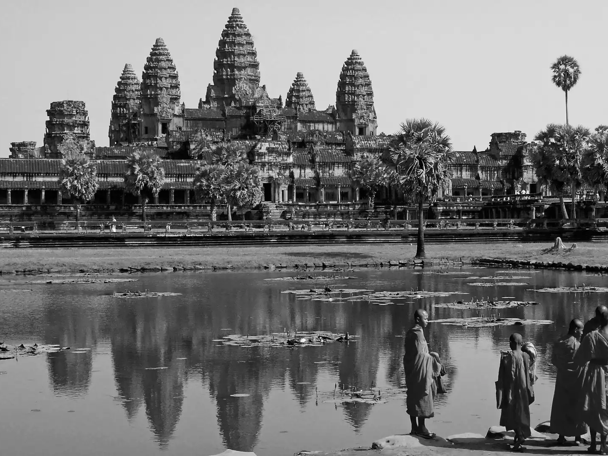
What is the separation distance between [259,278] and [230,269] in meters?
5.58

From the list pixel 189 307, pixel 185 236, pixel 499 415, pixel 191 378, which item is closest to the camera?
pixel 499 415

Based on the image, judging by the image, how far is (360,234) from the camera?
68.9 m

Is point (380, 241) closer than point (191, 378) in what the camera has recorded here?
No

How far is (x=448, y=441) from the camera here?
14.9 metres

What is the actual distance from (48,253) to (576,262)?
91.5ft

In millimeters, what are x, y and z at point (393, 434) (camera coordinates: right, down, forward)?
(1376, 3162, 16279)

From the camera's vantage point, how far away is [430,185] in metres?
55.2

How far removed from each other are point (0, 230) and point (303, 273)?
31.1 metres

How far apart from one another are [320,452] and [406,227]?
65.7m

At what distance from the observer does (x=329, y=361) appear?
2276cm

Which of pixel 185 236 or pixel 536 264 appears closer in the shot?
pixel 536 264

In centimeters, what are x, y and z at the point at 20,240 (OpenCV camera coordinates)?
(-1675, 74, 6315)

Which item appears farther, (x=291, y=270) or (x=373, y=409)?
(x=291, y=270)

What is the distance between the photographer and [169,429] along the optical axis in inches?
671

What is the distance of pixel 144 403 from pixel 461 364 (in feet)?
22.8

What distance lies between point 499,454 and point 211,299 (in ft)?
75.5

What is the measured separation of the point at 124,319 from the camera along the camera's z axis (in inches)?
1215

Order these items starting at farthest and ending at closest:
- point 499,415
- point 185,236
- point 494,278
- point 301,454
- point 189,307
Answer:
point 185,236
point 494,278
point 189,307
point 499,415
point 301,454

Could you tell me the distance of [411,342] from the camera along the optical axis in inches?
601

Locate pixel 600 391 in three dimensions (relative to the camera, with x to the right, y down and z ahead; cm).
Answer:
(389, 215, 1392)

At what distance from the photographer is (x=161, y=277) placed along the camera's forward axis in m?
46.7

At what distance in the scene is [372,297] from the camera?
36.0 metres
